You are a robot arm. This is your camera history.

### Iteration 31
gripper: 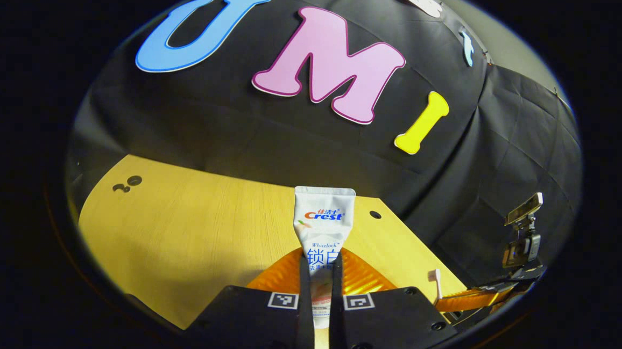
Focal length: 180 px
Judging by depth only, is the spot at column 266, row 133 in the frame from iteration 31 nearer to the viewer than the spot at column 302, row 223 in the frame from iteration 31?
no

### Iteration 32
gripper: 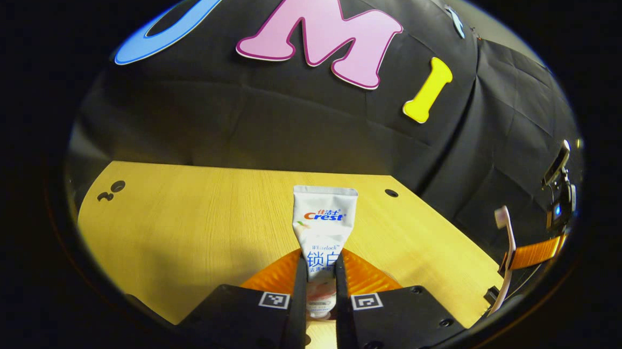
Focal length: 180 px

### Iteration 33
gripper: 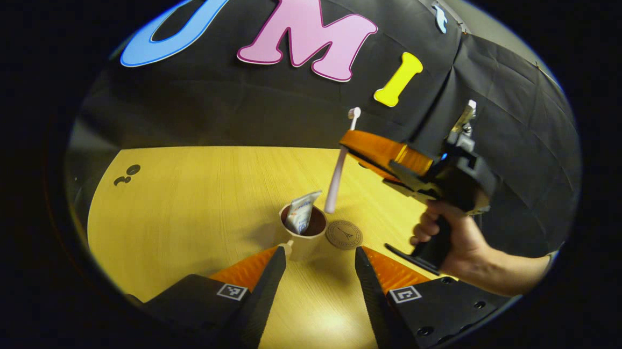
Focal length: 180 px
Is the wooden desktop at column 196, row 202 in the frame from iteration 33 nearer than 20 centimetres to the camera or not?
no
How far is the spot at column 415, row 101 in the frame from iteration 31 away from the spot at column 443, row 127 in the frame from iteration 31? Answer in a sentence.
The distance separating the spot at column 415, row 101 in the frame from iteration 31 and the spot at column 443, row 127 in the frame from iteration 31 is roughly 23.5 centimetres.
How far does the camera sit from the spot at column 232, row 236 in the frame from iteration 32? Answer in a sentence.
The spot at column 232, row 236 in the frame from iteration 32 has a depth from the camera of 25.6 centimetres.
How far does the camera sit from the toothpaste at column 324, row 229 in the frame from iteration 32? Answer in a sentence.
Along the camera's viewing axis, the toothpaste at column 324, row 229 in the frame from iteration 32 is 11.9 centimetres out.
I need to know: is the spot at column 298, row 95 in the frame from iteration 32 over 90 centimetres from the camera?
no
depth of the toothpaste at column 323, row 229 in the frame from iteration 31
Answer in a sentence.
The toothpaste at column 323, row 229 in the frame from iteration 31 has a depth from the camera of 12.3 centimetres.
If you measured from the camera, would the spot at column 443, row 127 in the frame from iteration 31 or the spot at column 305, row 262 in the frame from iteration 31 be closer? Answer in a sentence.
The nearer to the camera, of the spot at column 443, row 127 in the frame from iteration 31 and the spot at column 305, row 262 in the frame from iteration 31, is the spot at column 305, row 262 in the frame from iteration 31.
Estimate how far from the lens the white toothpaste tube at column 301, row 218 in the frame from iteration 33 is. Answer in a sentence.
The range from the camera to the white toothpaste tube at column 301, row 218 in the frame from iteration 33 is 24.2 centimetres.
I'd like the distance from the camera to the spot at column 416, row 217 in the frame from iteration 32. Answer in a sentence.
Along the camera's viewing axis, the spot at column 416, row 217 in the frame from iteration 32 is 43.2 centimetres out.
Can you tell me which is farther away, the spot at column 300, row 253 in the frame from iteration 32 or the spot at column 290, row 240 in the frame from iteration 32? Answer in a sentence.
From the camera's viewpoint, the farther of the spot at column 300, row 253 in the frame from iteration 32 and the spot at column 290, row 240 in the frame from iteration 32 is the spot at column 290, row 240 in the frame from iteration 32.
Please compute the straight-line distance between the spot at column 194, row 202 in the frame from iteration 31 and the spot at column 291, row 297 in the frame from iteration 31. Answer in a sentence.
Between the spot at column 194, row 202 in the frame from iteration 31 and the spot at column 291, row 297 in the frame from iteration 31, the distance is 41.4 centimetres.
